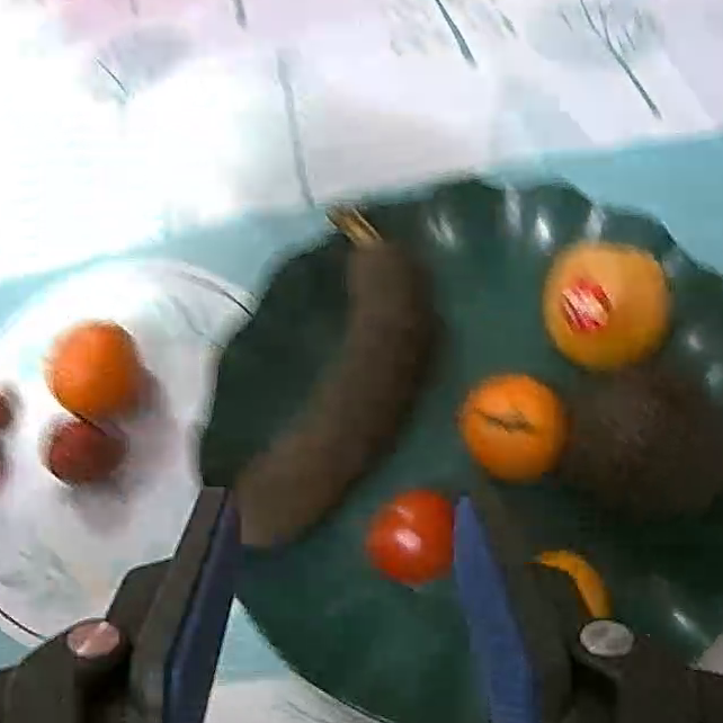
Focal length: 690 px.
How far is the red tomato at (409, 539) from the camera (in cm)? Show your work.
Physical size ≈ 3.4 cm
Edge pixels: (409, 491), (409, 585)
Apparent size = 585 − 491 = 94 px
Distance from the camera = focal length × physical size ÷ apparent size = 690 × 3.4 ÷ 94 = 25.0 cm
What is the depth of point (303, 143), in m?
0.378
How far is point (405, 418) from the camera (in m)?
0.273
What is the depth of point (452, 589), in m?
0.246
